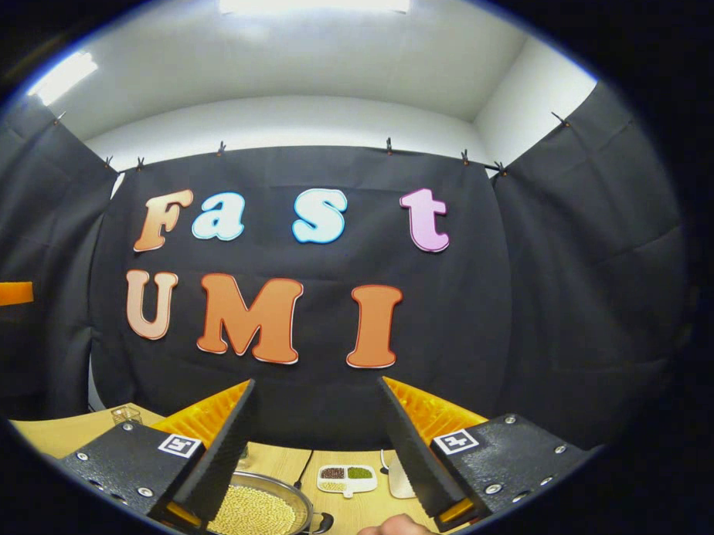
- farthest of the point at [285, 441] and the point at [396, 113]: the point at [396, 113]
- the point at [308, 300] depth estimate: 80 cm
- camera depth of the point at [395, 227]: 90 cm
